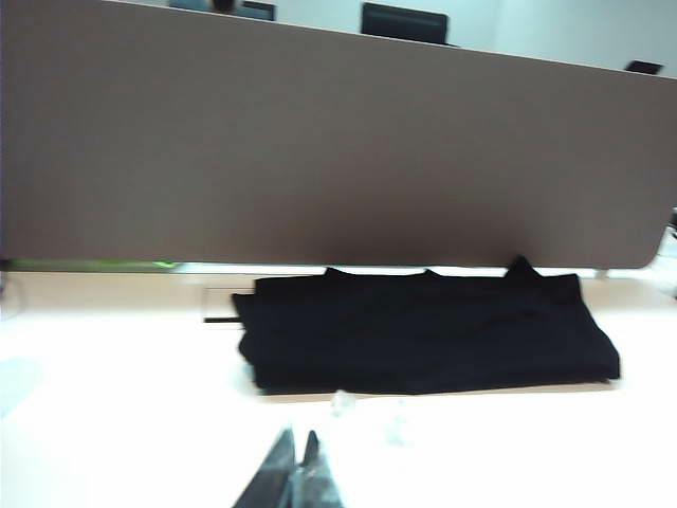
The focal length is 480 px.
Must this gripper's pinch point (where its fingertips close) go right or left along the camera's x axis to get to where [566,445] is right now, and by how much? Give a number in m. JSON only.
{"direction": "right", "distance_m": 0.216}

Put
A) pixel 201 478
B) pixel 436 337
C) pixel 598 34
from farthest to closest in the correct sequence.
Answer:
pixel 598 34 → pixel 436 337 → pixel 201 478

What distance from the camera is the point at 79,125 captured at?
61.2 centimetres

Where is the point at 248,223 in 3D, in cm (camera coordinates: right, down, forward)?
(-14.5, -4.6, 69.8)

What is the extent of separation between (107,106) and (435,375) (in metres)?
0.517

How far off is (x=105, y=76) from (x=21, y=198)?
20.0 cm

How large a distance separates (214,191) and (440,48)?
1.179 ft

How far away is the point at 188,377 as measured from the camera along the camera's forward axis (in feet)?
1.586

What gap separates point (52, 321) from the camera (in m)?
0.547

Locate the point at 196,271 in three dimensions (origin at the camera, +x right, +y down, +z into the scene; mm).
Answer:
(-219, 23, 697)

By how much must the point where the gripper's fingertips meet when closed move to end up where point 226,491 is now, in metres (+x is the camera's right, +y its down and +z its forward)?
(-0.082, 0.142, 0.272)

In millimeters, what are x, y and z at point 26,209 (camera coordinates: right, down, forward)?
(-427, -62, 643)

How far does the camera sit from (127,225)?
675mm

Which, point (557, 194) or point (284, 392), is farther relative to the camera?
point (557, 194)

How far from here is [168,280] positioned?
665 mm

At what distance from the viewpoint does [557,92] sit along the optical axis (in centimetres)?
68.3

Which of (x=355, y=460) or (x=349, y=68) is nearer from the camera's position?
(x=355, y=460)

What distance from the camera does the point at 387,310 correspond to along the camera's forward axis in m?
0.636

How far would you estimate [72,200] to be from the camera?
2.125 ft

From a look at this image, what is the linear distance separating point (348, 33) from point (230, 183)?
0.253 meters

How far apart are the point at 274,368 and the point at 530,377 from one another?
0.941ft

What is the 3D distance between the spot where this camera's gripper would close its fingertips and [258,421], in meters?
0.368

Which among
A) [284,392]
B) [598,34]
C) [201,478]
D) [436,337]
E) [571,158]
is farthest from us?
[598,34]

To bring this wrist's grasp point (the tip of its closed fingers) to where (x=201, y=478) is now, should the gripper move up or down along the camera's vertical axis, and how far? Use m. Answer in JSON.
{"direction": "down", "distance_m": 0.136}

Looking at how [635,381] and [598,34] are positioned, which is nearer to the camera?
[635,381]

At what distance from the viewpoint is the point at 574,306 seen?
2.338ft

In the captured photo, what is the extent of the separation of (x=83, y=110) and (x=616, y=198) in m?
0.794
